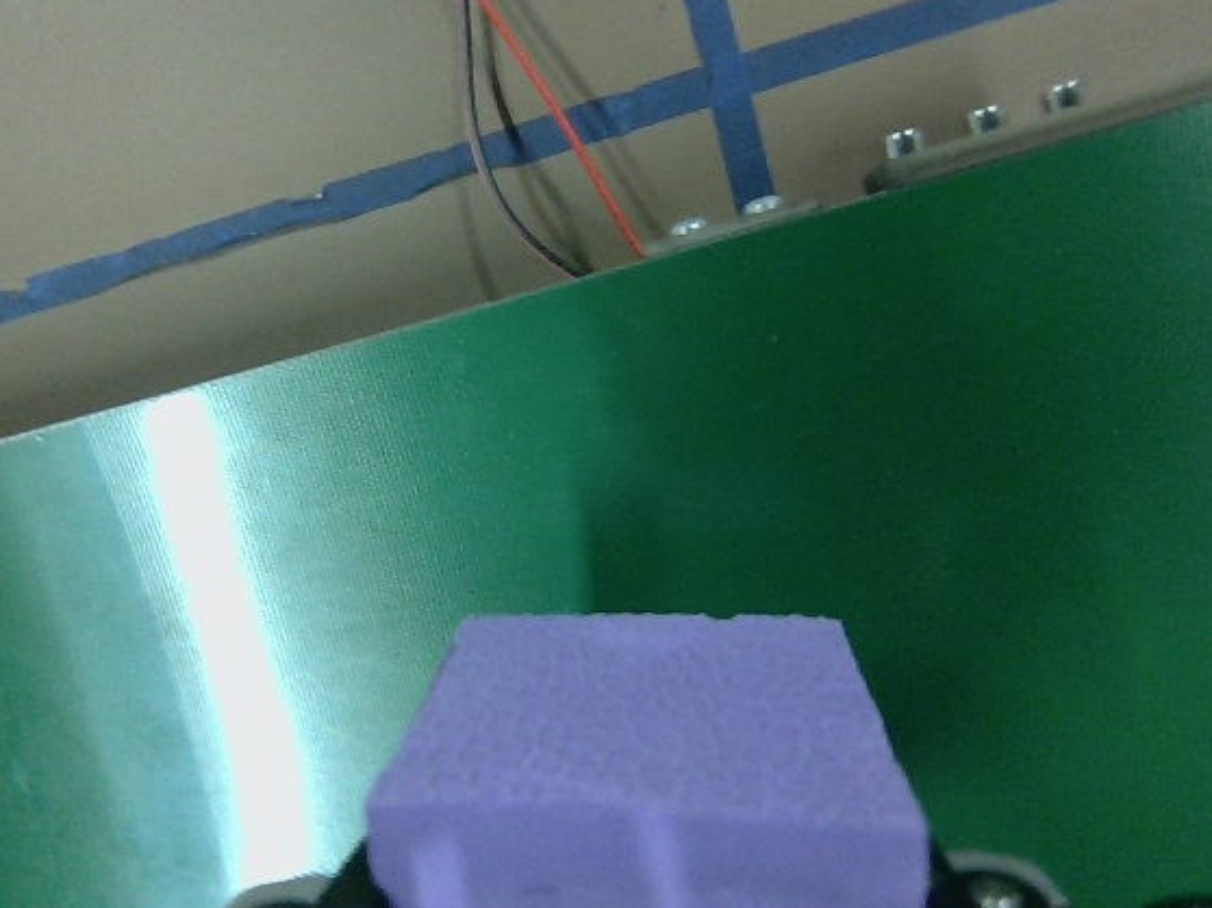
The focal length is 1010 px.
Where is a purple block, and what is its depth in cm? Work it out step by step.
Pixel: (609, 783)
Edges: (376, 785), (906, 785)
Size in pixels = 906 - 376 = 530 px
True size: about 6.3 cm
Depth = focal length * true size / size in pixels = 1010 * 6.3 / 530 = 12.0 cm
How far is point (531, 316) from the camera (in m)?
0.19
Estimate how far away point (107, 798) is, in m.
0.22
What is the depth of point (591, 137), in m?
0.25
